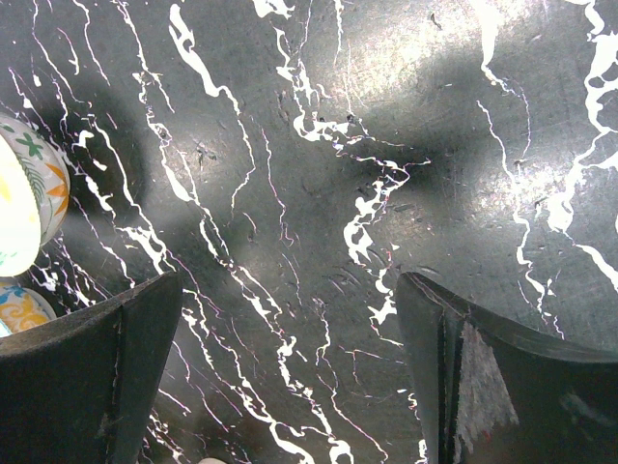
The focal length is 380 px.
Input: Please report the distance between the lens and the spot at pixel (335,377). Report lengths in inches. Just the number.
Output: 11
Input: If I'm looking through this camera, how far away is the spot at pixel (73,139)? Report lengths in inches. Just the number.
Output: 10
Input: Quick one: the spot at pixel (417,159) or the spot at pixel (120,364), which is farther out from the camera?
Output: spot at pixel (417,159)
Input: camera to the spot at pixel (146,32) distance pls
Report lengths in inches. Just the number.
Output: 9
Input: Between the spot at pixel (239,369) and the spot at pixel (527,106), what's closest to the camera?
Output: spot at pixel (527,106)
